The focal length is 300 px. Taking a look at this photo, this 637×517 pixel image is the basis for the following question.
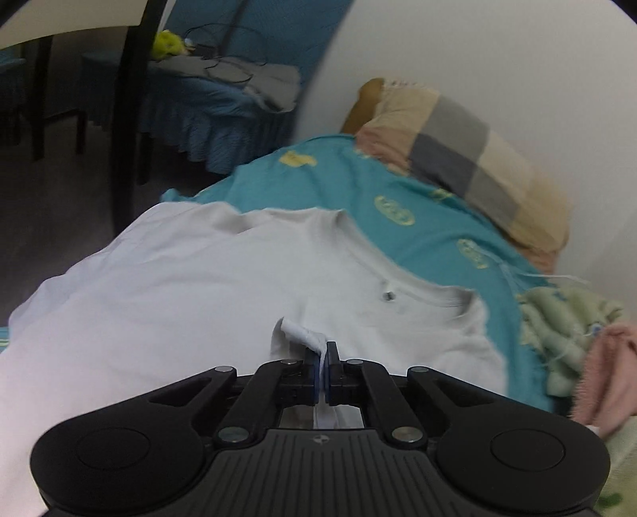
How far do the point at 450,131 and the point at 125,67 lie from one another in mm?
765

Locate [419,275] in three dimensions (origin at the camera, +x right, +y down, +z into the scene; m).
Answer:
(0.132, -0.004, 0.386)

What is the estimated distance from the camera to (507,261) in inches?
23.03

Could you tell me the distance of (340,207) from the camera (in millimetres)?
413

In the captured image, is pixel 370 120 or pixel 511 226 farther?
pixel 370 120

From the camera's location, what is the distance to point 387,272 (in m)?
0.346

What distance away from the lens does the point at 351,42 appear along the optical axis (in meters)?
0.779

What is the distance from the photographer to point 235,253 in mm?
245

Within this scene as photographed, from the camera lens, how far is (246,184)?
37.1 cm

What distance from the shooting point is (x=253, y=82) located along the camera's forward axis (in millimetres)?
656

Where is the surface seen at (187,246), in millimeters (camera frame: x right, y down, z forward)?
(-112, -26, 230)

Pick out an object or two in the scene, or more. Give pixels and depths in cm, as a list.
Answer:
- teal bedsheet (418, 223): 49.5 cm
- white T-shirt (191, 286): 20.7 cm
- checked pillow (470, 159): 64.3 cm

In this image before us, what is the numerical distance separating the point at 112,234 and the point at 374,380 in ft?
2.874

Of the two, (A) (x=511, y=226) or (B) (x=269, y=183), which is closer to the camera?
(B) (x=269, y=183)

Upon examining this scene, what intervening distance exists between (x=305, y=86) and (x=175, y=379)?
1.078 meters

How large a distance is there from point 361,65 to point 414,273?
0.836 metres

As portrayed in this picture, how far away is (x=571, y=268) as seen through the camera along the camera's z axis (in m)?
0.868

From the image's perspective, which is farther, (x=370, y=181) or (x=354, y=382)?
(x=370, y=181)
